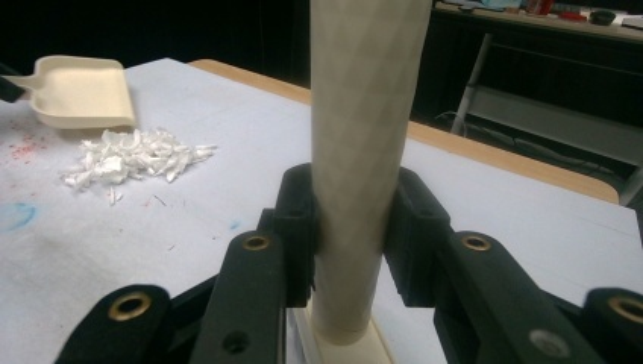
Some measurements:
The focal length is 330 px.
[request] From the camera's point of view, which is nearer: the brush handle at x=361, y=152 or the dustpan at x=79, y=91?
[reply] the brush handle
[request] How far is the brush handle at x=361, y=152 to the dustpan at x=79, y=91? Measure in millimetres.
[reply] 551mm
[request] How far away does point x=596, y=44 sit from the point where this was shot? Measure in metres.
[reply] 0.889m
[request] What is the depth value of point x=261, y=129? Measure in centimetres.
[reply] 46.3cm
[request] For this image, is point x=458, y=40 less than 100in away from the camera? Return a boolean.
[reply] true
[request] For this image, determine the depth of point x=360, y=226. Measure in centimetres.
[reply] 8.8cm
